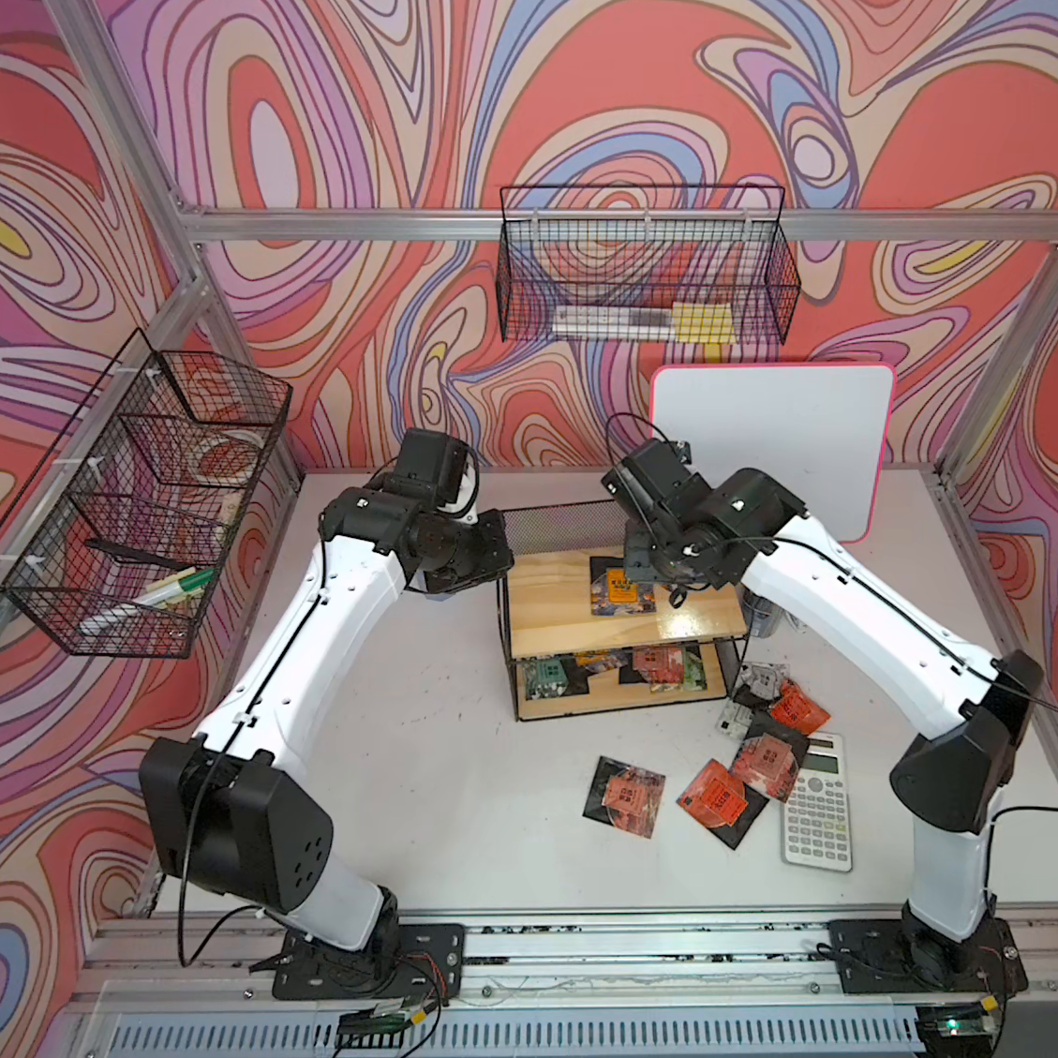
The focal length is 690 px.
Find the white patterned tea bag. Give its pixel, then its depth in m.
(764, 679), 0.939 m
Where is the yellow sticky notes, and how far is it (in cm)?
(692, 316), 92.4 cm
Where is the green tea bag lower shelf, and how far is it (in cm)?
(543, 679), 94.5 cm
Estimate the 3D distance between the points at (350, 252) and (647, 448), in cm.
62.3
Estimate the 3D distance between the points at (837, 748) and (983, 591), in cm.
40.4
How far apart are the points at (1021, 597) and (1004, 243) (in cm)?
52.7
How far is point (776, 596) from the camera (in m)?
0.528
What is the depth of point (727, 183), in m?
0.901
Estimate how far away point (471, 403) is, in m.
1.157
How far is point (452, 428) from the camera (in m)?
1.194
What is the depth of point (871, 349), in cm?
108.6
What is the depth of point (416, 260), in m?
0.974
